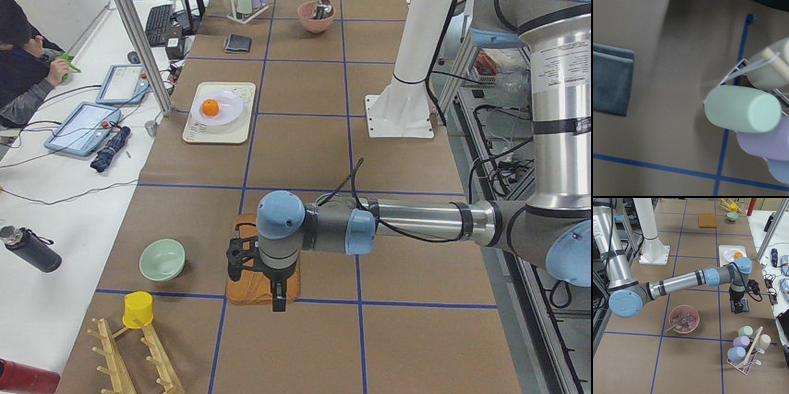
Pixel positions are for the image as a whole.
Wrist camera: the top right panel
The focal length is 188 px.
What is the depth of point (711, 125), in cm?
39.2
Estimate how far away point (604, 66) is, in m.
0.392
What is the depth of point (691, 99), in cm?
39.5
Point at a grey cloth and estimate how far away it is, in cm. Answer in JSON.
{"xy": [600, 78], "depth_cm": 38.8}
